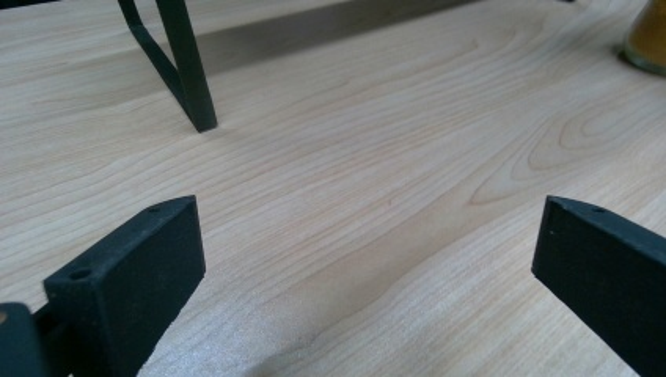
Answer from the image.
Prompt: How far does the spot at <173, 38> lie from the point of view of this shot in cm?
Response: 24.3cm

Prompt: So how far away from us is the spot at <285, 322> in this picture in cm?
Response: 17.1cm

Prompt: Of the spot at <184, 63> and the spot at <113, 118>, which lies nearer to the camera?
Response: The spot at <184, 63>

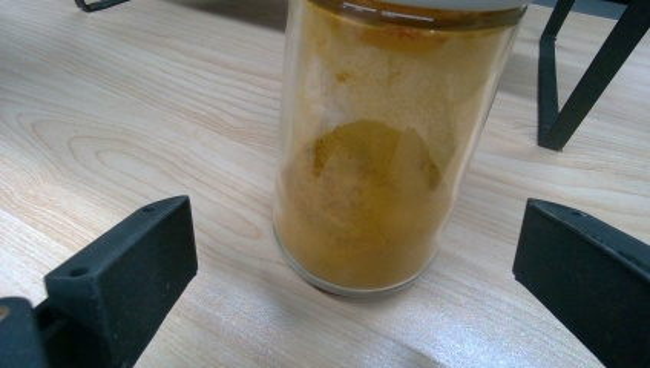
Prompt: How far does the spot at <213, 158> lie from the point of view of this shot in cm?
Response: 12.7cm

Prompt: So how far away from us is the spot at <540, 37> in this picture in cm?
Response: 24.2cm

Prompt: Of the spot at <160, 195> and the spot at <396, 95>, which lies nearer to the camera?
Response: The spot at <396, 95>

